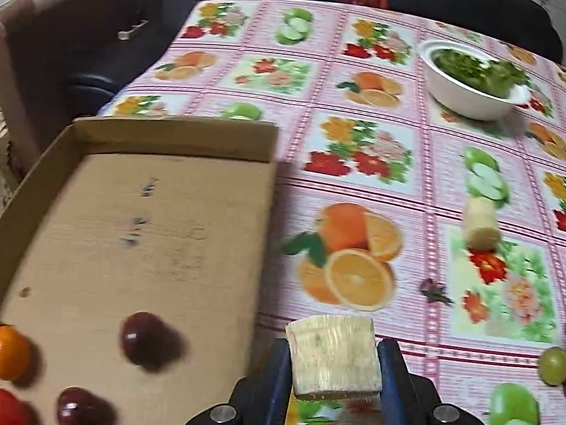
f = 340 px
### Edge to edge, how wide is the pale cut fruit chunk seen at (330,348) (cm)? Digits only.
2.8

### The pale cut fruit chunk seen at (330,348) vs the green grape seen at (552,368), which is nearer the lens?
pale cut fruit chunk

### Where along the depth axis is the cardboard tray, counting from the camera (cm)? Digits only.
22.4

